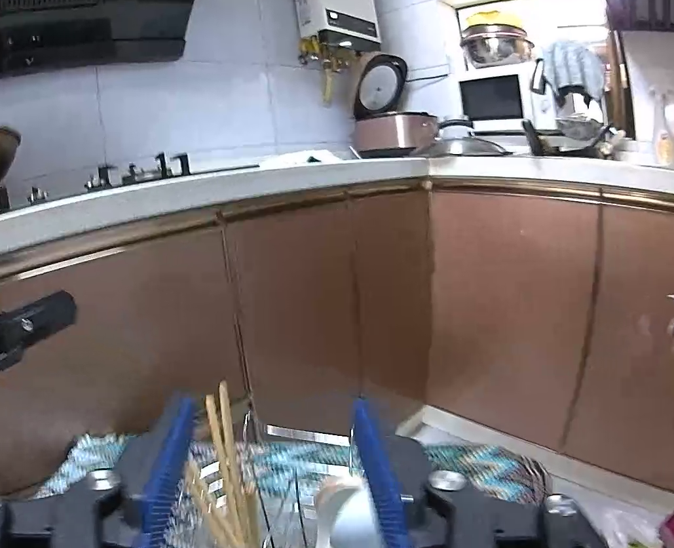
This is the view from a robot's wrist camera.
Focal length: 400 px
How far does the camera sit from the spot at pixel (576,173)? 73.6 cm
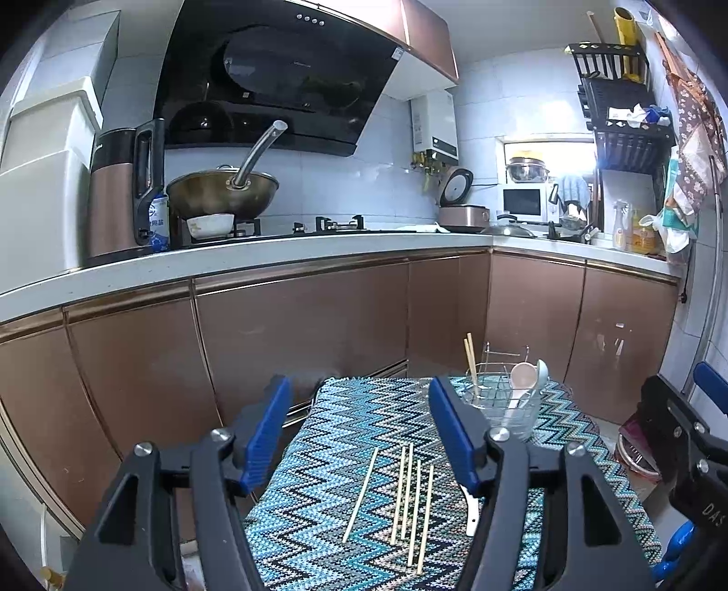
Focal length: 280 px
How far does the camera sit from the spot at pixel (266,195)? 67.5 cm
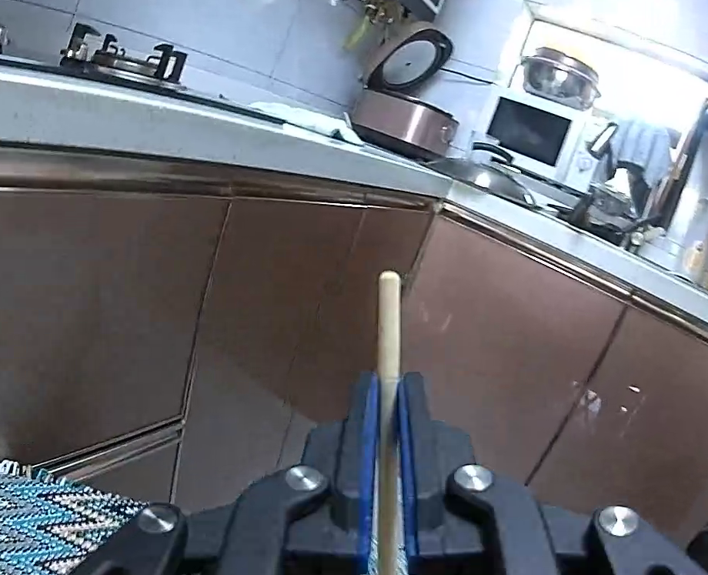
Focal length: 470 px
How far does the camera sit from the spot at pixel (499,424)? 97.7 cm
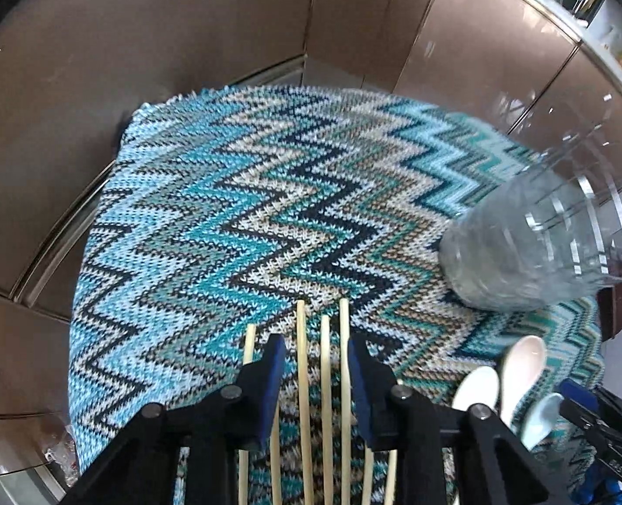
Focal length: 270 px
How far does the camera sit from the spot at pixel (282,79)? 38.8 cm
